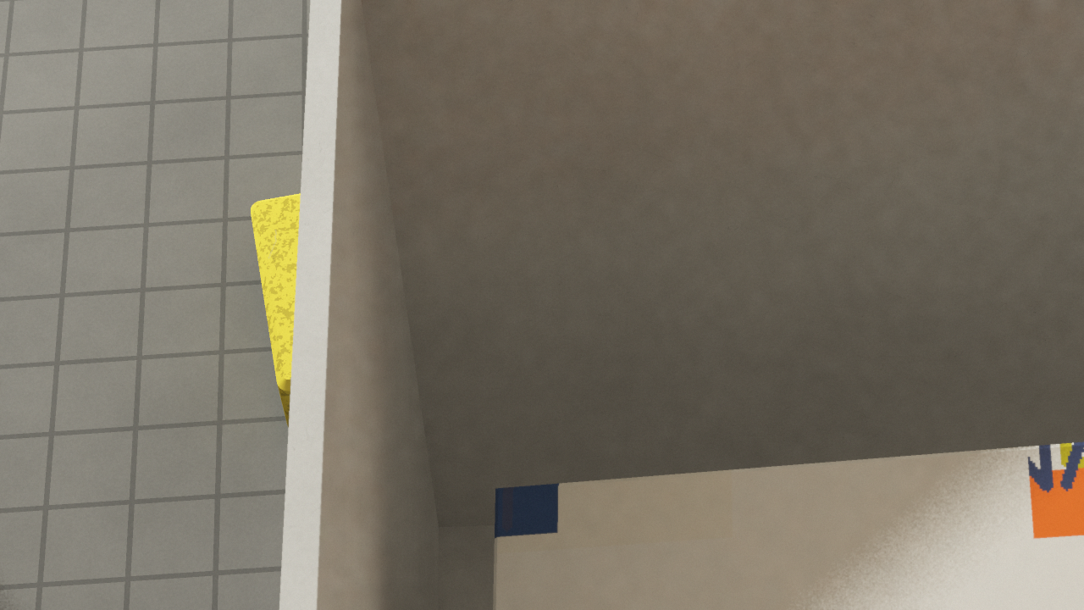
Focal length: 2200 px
Prompt: Which is nearest the camera out of the point at (901, 443) and the point at (777, 158)?
Response: The point at (777, 158)

Prompt: Let me know the depth of the point at (900, 152). [metres]
Response: Approximately 0.419m

Prompt: What's the depth of the point at (970, 375) in this frame? [metres]
Response: Approximately 0.486m

Prompt: In this picture, how far from the camera is the point at (739, 41)? [metres]
Response: Approximately 0.391m

Prompt: Distance between the point at (423, 480) and the point at (970, 375) please
[metres]
Response: Approximately 0.124m

